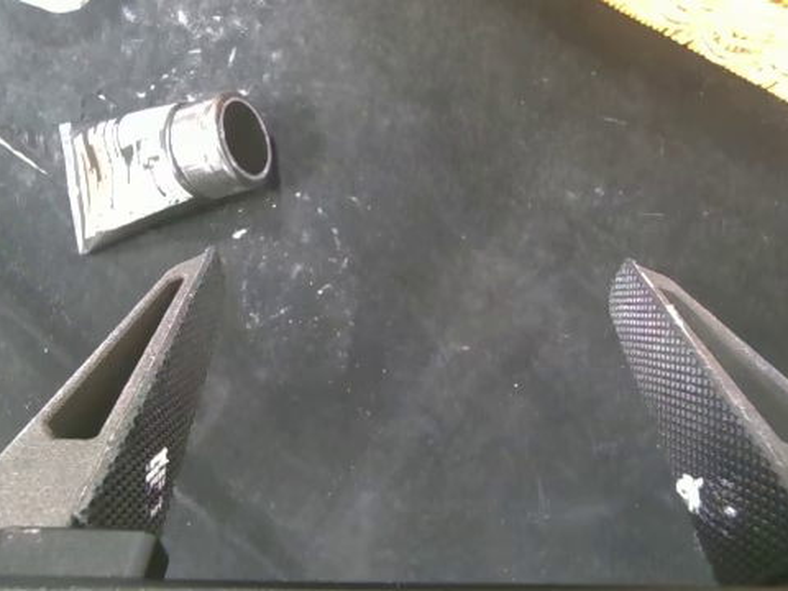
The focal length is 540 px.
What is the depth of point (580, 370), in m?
0.257
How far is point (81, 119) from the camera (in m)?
0.312
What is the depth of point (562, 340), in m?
0.258
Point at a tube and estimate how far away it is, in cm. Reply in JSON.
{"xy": [168, 166], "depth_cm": 25.4}
